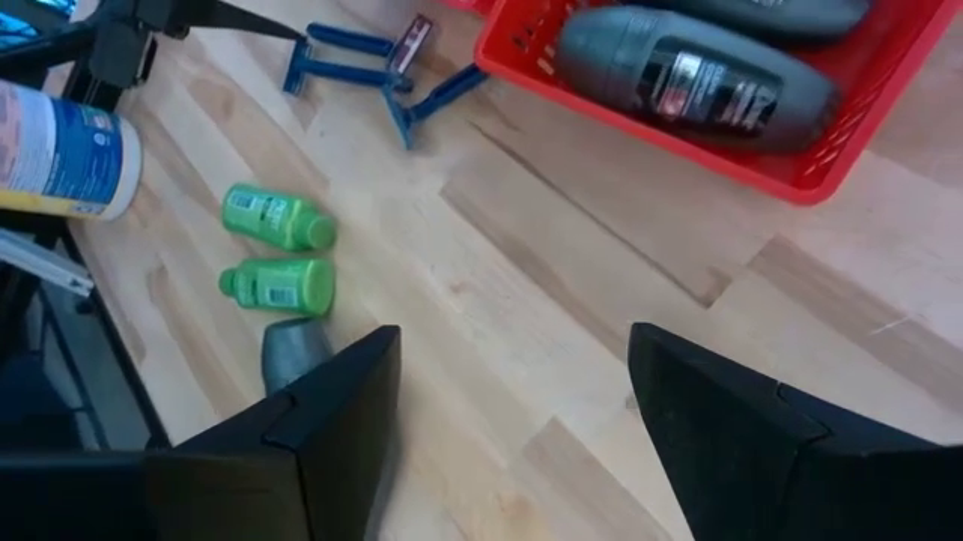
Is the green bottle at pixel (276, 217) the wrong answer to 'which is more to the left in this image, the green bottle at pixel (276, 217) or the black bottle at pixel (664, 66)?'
no
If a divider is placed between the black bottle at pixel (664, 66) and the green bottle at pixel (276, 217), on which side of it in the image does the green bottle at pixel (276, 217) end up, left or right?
left
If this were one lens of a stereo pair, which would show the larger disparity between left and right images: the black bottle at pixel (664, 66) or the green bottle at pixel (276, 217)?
the black bottle
